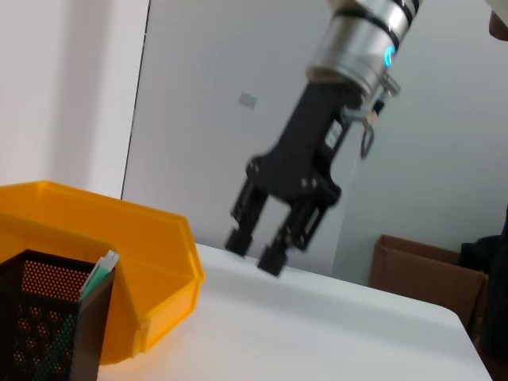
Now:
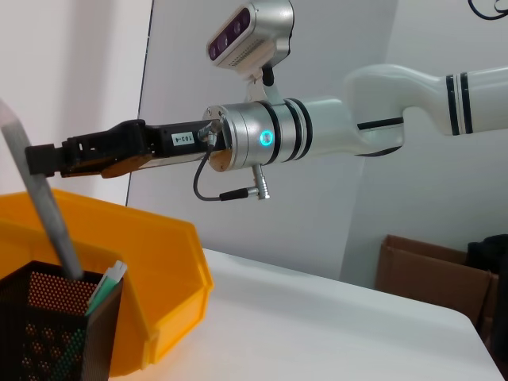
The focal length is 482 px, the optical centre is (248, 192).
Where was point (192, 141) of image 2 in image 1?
moved
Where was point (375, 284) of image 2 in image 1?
[368, 283]
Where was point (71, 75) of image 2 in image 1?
[67, 69]
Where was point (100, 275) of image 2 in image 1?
[92, 264]
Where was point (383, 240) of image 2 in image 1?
[377, 240]
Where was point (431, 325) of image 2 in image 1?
[419, 321]
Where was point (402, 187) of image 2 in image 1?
[396, 187]
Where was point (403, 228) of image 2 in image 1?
[397, 227]
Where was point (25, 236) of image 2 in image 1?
[19, 225]
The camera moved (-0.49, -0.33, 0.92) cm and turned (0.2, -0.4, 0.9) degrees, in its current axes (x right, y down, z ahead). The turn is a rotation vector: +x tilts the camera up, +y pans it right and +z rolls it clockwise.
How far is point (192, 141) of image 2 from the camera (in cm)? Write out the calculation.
In image 1: it moved, so can't triangulate
Depth by eye ≈ 36.7 cm
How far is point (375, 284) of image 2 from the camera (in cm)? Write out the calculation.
In image 1: (368, 283)
Lens distortion: small
Corrected for the turn = (368, 283) rotated by (-0.2, 0.4, -0.9) degrees = (373, 283)
Parallax in x = 373 - 375 = -2 px, too small to triangulate
Depth by eye ≈ 289.6 cm
